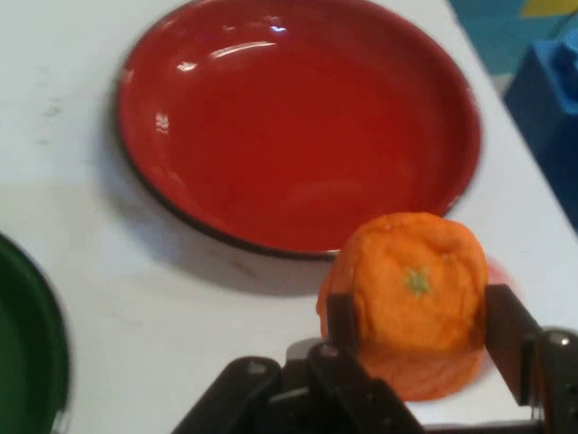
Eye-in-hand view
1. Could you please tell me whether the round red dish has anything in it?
The red dish is empty.
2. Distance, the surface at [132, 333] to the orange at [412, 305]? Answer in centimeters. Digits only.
21.2
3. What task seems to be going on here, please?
Picking up or placing a piece of fruit
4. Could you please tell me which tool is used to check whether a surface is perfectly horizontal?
A spirit level
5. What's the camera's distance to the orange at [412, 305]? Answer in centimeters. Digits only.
17.8
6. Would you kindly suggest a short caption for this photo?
Gripper holding an orange fruit near a red dish
